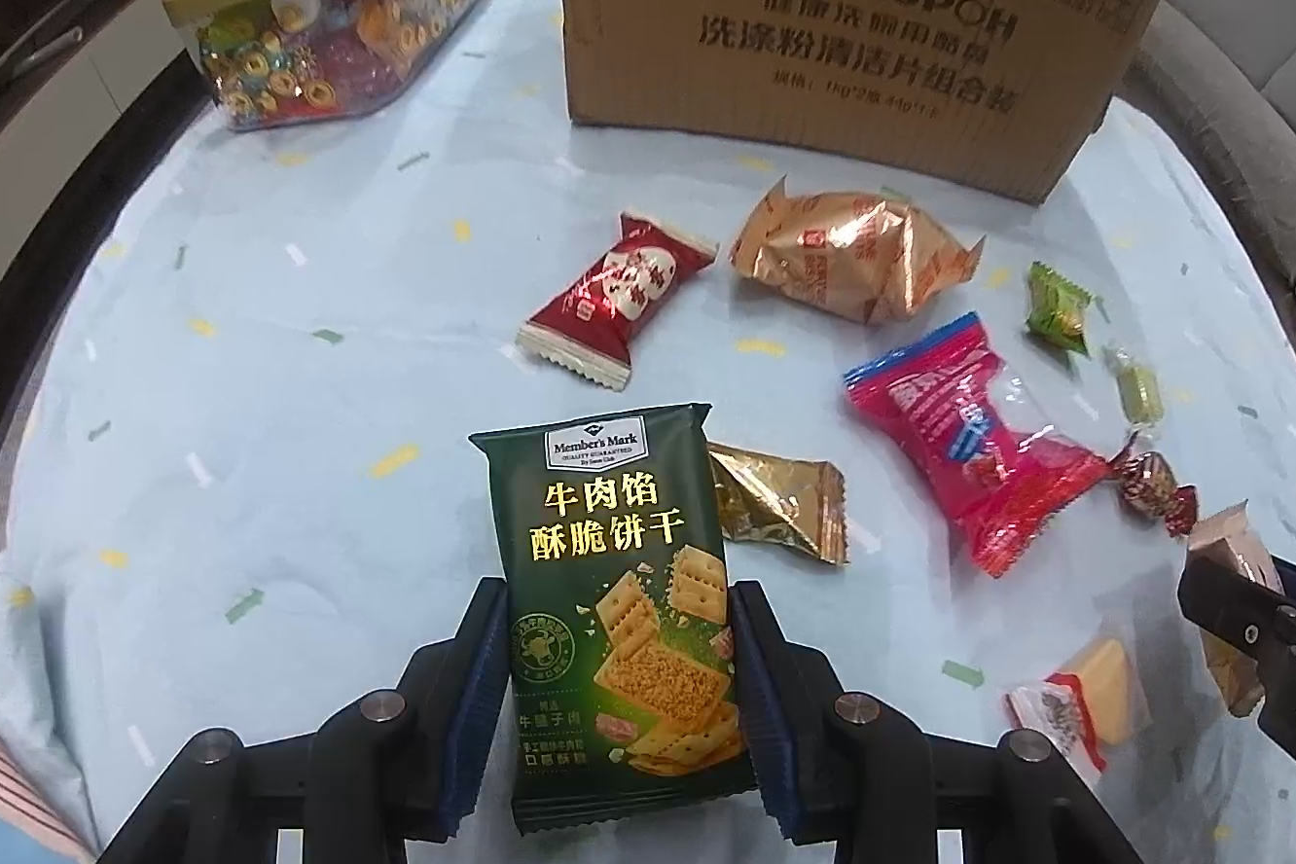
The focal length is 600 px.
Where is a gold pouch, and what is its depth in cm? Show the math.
Location: (775, 503)
Endpoints: (770, 544), (785, 459)
Span in pixels = √((785 − 770)² + (544 − 459)²) = 86 px
Real span ≈ 2.3 cm
Depth = focal length × real span / span in pixels = 600 × 2.3 / 86 = 16.0 cm
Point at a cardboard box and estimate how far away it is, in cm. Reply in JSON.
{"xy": [848, 26], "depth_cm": 16.8}
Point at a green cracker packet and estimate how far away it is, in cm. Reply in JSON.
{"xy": [617, 600], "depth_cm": 11.0}
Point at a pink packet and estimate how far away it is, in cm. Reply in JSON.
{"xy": [965, 435], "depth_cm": 14.1}
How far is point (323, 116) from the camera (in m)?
0.242
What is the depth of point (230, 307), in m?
0.193
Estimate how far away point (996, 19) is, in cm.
14.4
